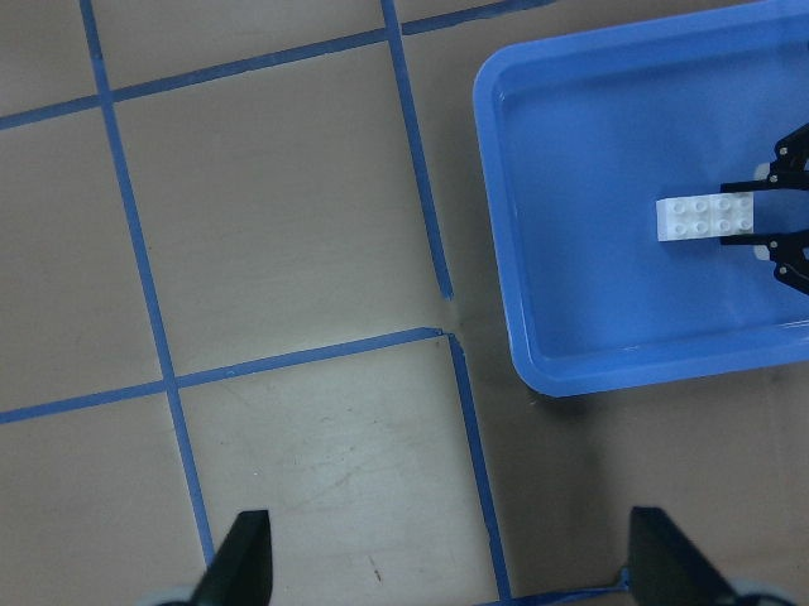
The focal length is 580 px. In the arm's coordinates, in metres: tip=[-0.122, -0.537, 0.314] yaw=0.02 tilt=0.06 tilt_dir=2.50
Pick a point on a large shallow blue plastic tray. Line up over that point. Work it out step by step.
Large shallow blue plastic tray: pixel (602, 123)
Going straight down, the gripper lands at: (442, 349)
Offset right in the image ~ 0.126 m
Offset up in the image ~ 0.181 m
Image right, in the arm's axes = (cos(yaw), sin(yaw)) = (cos(0.02), sin(0.02)) = (1.000, 0.020)
Image up, in the arm's axes = (-sin(yaw), cos(yaw)) = (-0.020, 1.000)
Move = offset right * image right + offset up * image up = 0.126 * (1.000, 0.020) + 0.181 * (-0.020, 1.000) = (0.122, 0.184) m
New position = tip + move = (-0.122, -0.537) + (0.122, 0.184) = (0.000, -0.353) m
Length of the move = sqrt(0.122**2 + 0.184**2) = 0.221 m
Lined up before the move (within 0.02 m)? 0.221 >= 0.02, so no
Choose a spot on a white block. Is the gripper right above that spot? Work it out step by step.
White block: pixel (712, 215)
Going straight down, the gripper lands at: (442, 349)
Offset right in the image ~ 0.204 m
Offset up in the image ~ 0.106 m
Image right, in the arm's axes = (cos(yaw), sin(yaw)) = (cos(0.02), sin(0.02)) = (1.000, 0.020)
Image up, in the arm's axes = (-sin(yaw), cos(yaw)) = (-0.020, 1.000)
Move = offset right * image right + offset up * image up = 0.204 * (1.000, 0.020) + 0.106 * (-0.020, 1.000) = (0.202, 0.110) m
New position = tip + move = (-0.122, -0.537) + (0.202, 0.110) = (0.080, -0.427) m
Length of the move = sqrt(0.202**2 + 0.110**2) = 0.230 m
Lined up (within 0.02 m)? 0.230 >= 0.02, so no
